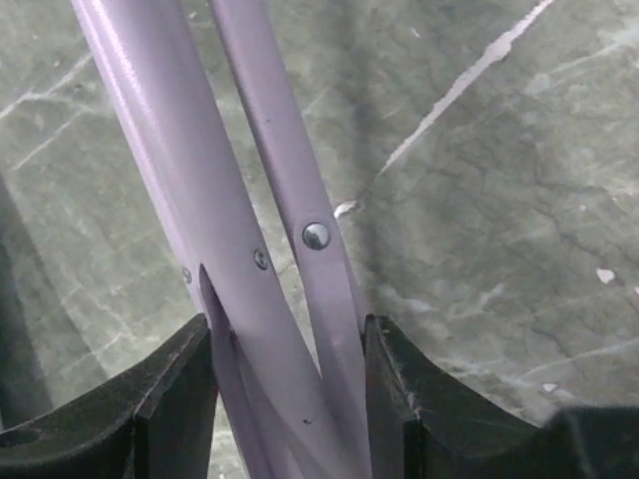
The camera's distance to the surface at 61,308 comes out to 28 cm.
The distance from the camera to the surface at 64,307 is 28 cm.
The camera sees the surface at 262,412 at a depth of 14 cm.
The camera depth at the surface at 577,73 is 17 cm.
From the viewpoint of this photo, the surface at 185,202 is 14 cm away.
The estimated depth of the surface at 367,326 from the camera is 13 cm.
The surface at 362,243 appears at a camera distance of 20 cm.
